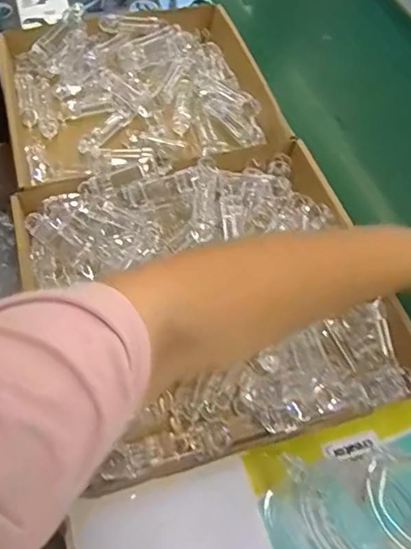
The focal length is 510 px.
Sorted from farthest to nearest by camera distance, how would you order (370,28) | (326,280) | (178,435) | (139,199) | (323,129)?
(323,129), (370,28), (139,199), (178,435), (326,280)

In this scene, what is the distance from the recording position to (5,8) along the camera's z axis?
0.709 metres

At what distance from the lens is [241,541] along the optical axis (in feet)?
1.434

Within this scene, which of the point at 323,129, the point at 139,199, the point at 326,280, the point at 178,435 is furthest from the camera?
the point at 323,129

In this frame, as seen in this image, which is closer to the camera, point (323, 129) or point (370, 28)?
point (370, 28)

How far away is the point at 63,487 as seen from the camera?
0.920ft

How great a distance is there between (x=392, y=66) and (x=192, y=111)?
0.501 meters

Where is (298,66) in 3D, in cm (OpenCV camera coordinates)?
(18.8, -42.6, 102.3)

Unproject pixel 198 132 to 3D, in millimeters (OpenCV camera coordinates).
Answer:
(-8, -179, 626)

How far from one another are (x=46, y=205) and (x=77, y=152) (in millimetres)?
114

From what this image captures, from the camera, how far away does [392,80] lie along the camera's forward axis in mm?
948

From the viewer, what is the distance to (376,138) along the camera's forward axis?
3.296 feet

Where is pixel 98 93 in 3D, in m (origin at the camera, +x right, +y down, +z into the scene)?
(-0.135, -0.231, 0.618)

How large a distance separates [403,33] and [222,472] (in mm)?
806

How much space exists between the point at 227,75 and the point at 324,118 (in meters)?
0.452

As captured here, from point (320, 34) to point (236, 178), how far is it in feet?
1.995

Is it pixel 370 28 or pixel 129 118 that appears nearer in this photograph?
pixel 129 118

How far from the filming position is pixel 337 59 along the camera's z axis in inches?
38.86

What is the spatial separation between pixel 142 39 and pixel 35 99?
0.168m

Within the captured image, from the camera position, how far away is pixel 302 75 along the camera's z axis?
103.1 cm

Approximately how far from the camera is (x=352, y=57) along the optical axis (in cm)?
97.3

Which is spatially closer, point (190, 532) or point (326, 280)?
point (326, 280)

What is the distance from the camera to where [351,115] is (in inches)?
40.13
